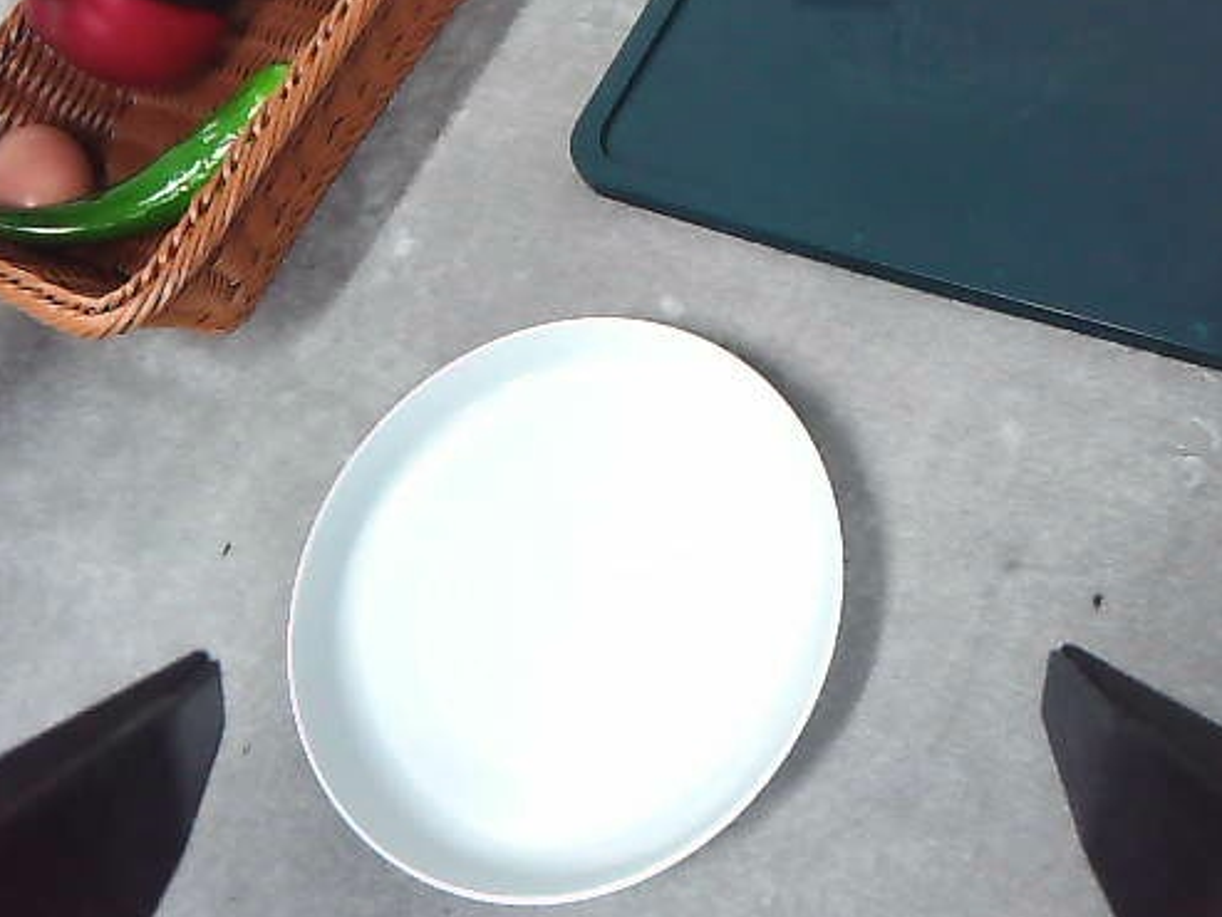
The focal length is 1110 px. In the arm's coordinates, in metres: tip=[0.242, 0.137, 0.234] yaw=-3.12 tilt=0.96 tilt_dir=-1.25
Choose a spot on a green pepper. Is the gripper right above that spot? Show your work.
Green pepper: pixel (127, 194)
Where the gripper would land: (933, 912)
Gap right in the picture ≈ -0.276 m
Gap up in the picture ≈ 0.270 m
Picture right, in the arm's axes = (cos(yaw), sin(yaw)) = (cos(-3.12), sin(-3.12)) = (-1.000, -0.022)
Picture up, in the arm's axes = (-sin(yaw), cos(yaw)) = (0.022, -1.000)
Move = gap right * picture right + gap up * picture up = -0.276 * (-1.000, -0.022) + 0.270 * (0.022, -1.000) = (0.282, -0.264) m
Goal = tip + move = (0.242, 0.137) + (0.282, -0.264) = (0.524, -0.127) m
Distance to move = sqrt(0.282^2 + (-0.264)^2) = 0.386 m
Lined up (within 0.02 m)? 0.386 >= 0.02, so no
